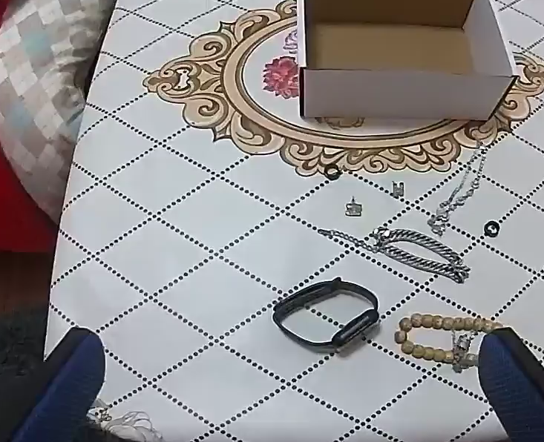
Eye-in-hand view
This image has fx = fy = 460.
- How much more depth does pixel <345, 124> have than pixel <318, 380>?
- 64 mm.
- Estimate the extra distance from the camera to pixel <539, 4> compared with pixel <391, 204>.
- 65 mm.
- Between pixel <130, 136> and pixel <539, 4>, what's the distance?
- 468 mm.
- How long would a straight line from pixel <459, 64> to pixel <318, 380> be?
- 307 mm.
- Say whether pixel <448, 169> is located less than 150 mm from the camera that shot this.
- No.
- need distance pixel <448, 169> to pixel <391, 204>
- 61 mm.
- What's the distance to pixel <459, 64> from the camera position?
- 386 mm.
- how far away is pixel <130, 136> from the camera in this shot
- 386 mm.
